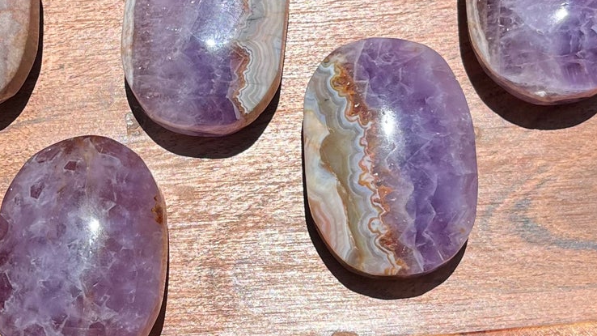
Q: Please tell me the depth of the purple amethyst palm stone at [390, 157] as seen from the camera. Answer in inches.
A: That's 13.9 inches.
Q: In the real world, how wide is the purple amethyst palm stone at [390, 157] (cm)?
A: 4.2 centimeters wide.
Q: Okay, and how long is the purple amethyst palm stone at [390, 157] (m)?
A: Looks like 0.059 meters.
